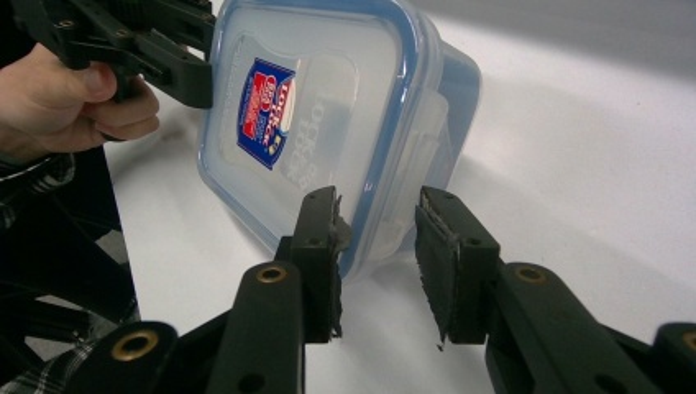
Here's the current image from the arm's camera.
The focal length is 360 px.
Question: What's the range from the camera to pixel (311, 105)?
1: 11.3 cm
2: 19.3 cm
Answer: 1

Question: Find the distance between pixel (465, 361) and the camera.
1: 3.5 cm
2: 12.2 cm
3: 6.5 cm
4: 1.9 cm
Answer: 2

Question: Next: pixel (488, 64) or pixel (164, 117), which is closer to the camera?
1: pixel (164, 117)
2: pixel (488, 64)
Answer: 2

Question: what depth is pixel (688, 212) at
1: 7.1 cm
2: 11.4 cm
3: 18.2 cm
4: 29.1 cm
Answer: 2

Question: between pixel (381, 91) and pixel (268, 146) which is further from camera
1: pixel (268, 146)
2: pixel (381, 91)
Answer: 1

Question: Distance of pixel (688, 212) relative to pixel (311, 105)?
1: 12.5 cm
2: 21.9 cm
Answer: 1

